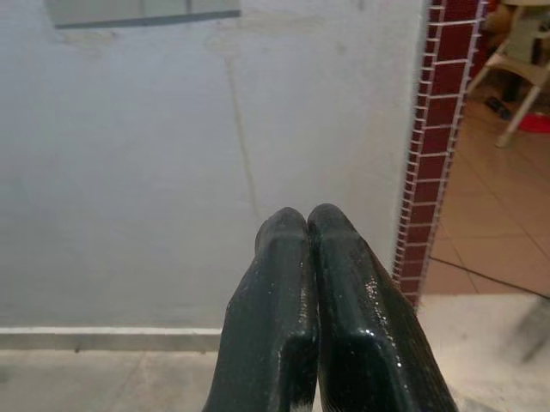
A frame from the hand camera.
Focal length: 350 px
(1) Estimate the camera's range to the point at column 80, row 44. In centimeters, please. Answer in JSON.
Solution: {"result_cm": 54.1}
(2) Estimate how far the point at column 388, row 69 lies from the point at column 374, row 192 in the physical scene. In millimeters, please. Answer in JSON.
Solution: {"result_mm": 233}
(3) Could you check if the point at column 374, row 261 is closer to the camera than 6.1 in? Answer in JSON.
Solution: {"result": true}
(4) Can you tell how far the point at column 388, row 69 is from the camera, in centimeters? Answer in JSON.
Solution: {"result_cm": 53.3}
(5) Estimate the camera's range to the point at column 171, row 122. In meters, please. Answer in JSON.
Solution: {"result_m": 0.614}
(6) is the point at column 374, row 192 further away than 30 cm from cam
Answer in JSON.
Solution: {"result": true}
